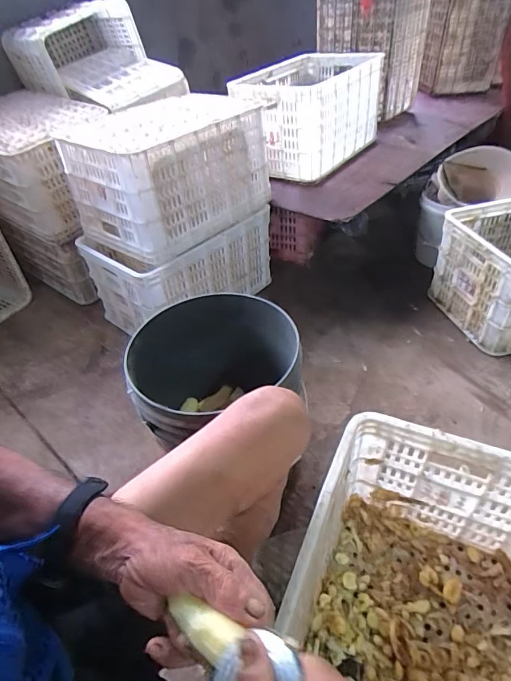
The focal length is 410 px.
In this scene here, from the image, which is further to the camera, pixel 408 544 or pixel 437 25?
pixel 437 25

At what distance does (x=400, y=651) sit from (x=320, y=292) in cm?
107.2

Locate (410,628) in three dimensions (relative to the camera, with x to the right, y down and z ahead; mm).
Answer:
(261, 482, 693)

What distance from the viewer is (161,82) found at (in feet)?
4.620

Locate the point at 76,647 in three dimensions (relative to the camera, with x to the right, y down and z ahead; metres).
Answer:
(-0.163, 0.279, 0.375)

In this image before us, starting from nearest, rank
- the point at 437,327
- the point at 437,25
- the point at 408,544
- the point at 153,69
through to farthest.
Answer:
the point at 408,544, the point at 437,327, the point at 153,69, the point at 437,25

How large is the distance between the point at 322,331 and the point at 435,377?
362mm

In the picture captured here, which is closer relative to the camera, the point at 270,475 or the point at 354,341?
the point at 270,475

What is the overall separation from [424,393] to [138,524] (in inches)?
36.95

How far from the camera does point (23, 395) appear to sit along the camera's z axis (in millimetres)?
1209

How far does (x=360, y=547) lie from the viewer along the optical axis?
2.623 ft

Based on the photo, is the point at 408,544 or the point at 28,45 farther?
the point at 28,45

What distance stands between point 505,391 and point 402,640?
682 mm

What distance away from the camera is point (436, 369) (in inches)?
45.75

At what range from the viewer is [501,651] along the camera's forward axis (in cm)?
66.7

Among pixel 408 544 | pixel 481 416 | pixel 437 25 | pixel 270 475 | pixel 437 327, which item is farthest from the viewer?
pixel 437 25

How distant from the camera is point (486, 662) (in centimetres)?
65.7

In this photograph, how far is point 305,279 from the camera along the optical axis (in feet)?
5.062

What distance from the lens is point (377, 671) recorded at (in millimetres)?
653

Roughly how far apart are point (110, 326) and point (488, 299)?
3.820 feet

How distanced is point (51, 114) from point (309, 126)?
81.6cm

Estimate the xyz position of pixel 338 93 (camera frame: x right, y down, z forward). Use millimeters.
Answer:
(281, -838, 1401)

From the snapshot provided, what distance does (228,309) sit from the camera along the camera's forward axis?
842 millimetres
